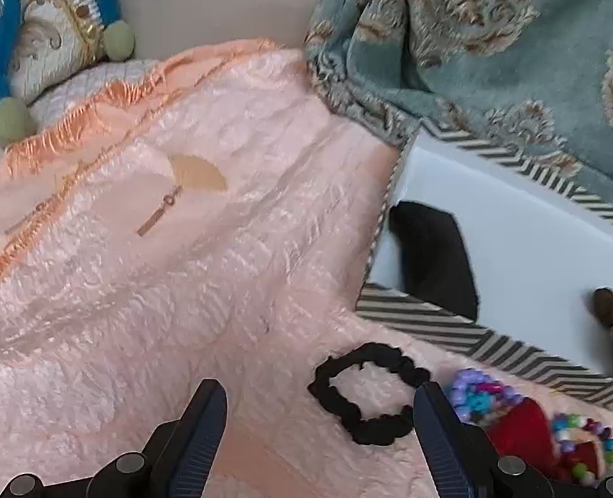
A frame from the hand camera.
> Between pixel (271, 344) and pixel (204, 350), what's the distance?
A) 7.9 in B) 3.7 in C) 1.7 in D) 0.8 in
C) 1.7 in
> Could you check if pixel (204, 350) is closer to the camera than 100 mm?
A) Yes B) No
B) No
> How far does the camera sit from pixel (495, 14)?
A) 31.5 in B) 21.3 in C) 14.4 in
C) 14.4 in
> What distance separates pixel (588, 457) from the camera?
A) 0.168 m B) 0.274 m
A) 0.168 m
